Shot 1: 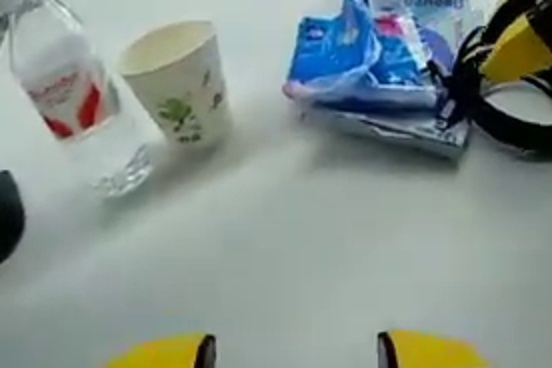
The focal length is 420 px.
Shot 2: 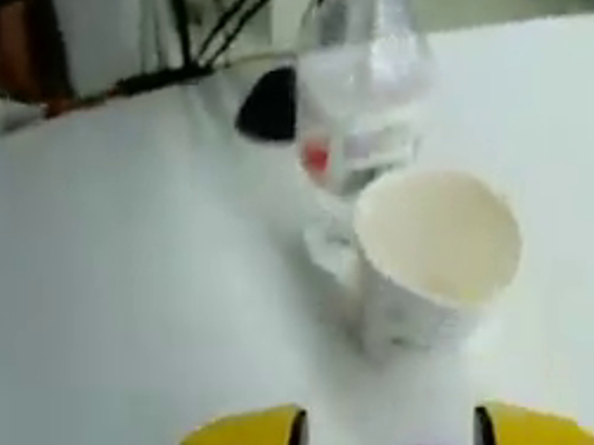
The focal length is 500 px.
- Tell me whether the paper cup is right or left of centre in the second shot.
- Right
